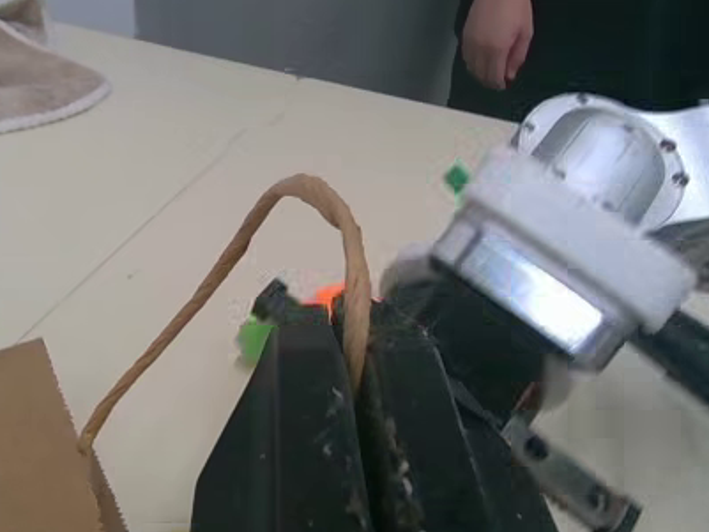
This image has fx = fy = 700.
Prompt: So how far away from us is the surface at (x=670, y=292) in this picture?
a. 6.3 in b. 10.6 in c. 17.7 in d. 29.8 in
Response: a. 6.3 in

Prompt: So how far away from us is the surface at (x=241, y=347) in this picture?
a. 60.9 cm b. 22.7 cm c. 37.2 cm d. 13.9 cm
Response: c. 37.2 cm

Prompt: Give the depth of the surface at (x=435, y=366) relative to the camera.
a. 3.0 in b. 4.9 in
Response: a. 3.0 in

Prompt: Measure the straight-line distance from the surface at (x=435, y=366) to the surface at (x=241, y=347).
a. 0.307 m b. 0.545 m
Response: a. 0.307 m

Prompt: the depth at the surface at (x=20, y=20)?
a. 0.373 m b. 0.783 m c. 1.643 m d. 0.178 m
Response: b. 0.783 m

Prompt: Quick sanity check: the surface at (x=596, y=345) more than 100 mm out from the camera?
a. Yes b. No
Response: a. Yes

